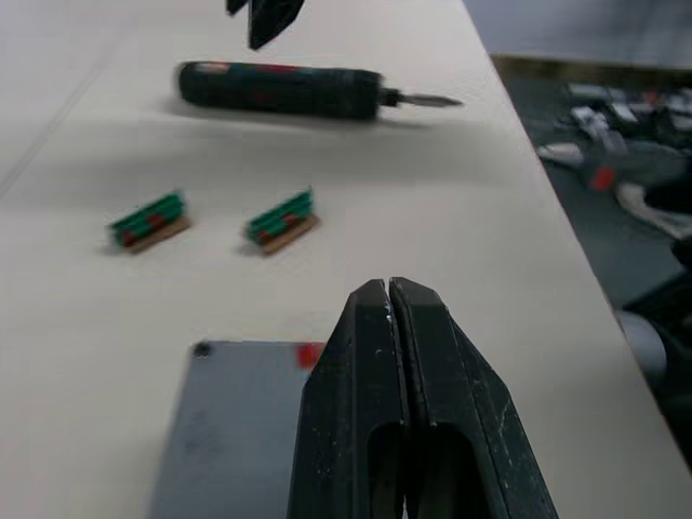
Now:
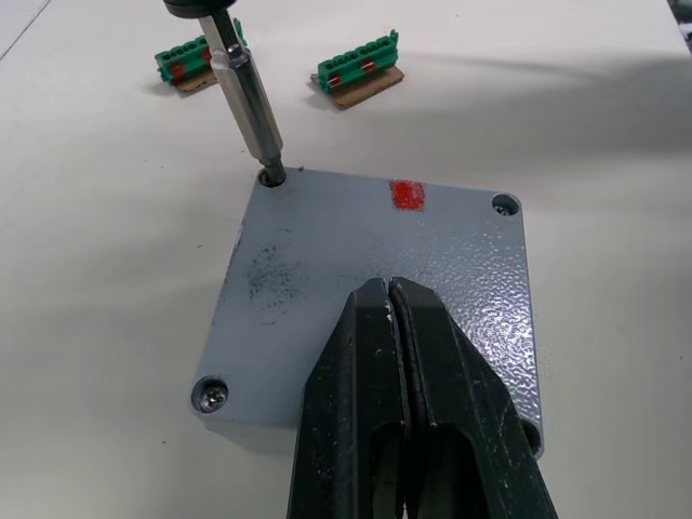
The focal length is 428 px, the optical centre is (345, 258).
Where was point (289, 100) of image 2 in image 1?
[224, 252]
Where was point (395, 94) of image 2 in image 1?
[311, 237]
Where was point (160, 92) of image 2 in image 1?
[115, 252]
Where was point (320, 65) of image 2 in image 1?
[249, 222]
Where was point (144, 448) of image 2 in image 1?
out of view
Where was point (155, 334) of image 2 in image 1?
[114, 481]
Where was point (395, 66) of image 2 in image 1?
[311, 214]
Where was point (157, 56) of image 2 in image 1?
[109, 226]
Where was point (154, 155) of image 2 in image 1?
[110, 313]
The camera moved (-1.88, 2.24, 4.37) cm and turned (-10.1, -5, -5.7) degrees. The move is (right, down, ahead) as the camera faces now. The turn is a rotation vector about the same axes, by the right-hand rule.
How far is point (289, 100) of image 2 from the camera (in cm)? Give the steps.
Same point in image 1: (224, 252)
Lens distortion: small
Without the rotation = (224, 252) rotated by (10.1, 5, 5.7) degrees = (266, 166)
Disparity in y = 166 - 100 = 66 px
Pixels from centre = 166 - 258 = -92 px
Depth = (focal length * move down - pixels from centre * move ahead) / disparity = (428 * 2.24 - (-92) * 4.37) / 66 = (958.72 - (-402.04)) / 66 = 1360.76 / 66 = 20.6 cm
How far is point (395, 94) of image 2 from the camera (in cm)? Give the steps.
Same point in image 1: (311, 237)
Lens distortion: small
Without the rotation = (311, 237) rotated by (10.1, 5, 5.7) degrees = (354, 159)
Disparity in y = 159 - 94 = 65 px
Pixels from centre = 159 - 258 = -99 px
Depth = (focal length * move down - pixels from centre * move ahead) / disparity = (428 * 2.24 - (-99) * 4.37) / 65 = (958.72 - (-432.63)) / 65 = 1391.35 / 65 = 21.4 cm
